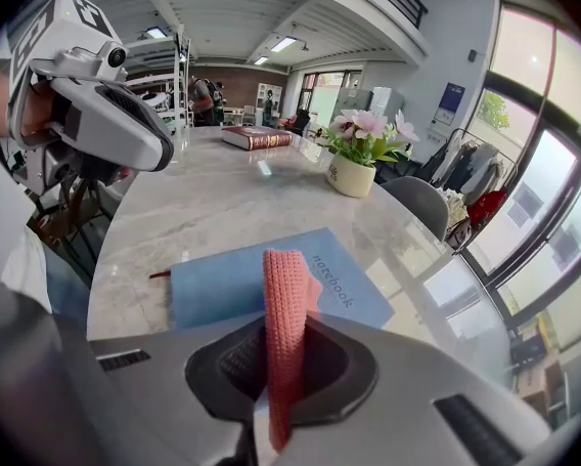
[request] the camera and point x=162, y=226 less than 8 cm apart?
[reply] no
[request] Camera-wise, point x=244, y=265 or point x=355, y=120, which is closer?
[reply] point x=244, y=265
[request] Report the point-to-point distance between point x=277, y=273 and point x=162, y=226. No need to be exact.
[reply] approx. 20 cm
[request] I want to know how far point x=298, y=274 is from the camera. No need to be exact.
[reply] approx. 9 cm
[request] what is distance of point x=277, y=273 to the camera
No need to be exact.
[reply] approx. 8 cm
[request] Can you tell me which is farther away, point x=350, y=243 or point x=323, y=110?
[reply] point x=323, y=110
